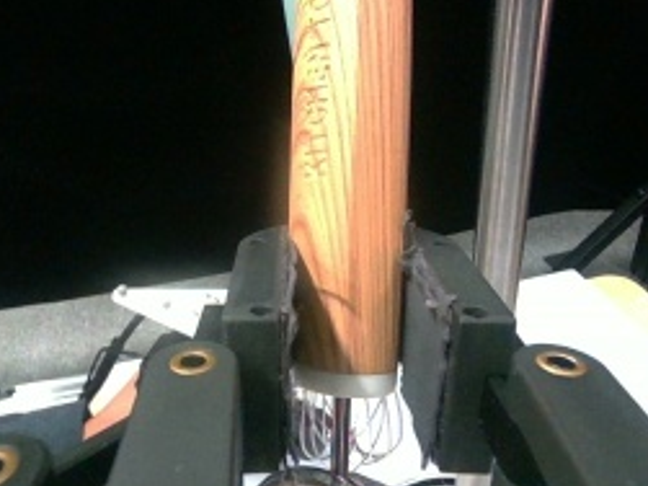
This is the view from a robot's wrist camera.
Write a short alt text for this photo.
Robot gripper holding a wooden-handled tool

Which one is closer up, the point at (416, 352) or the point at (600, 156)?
The point at (416, 352).

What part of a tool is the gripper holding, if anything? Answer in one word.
Handle

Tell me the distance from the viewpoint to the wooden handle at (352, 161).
0.10 m.

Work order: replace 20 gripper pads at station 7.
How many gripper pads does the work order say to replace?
20 gripper pads

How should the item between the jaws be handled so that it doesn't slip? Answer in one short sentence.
Grip the smooth wooden handle firmly and evenly from both sides.

